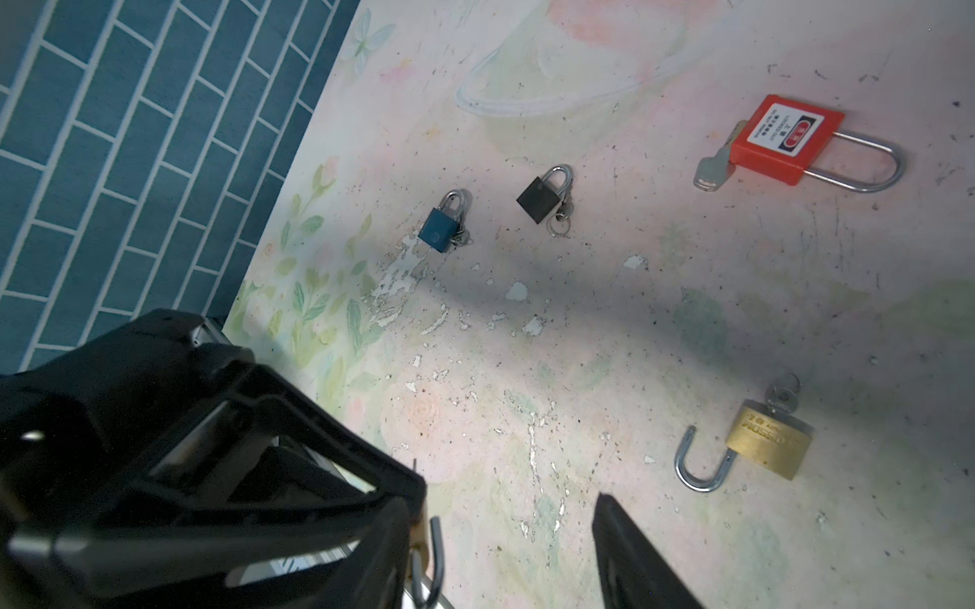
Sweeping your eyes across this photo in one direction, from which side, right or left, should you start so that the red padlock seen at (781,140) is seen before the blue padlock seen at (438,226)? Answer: right
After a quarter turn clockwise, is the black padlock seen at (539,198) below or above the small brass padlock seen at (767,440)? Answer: above
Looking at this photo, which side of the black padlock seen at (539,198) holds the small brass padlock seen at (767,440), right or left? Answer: right
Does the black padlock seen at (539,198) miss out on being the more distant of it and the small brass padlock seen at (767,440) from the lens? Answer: no
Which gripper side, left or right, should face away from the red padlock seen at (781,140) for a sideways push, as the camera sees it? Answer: left
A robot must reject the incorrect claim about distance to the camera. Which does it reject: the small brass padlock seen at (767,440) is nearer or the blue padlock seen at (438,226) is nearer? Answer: the blue padlock is nearer
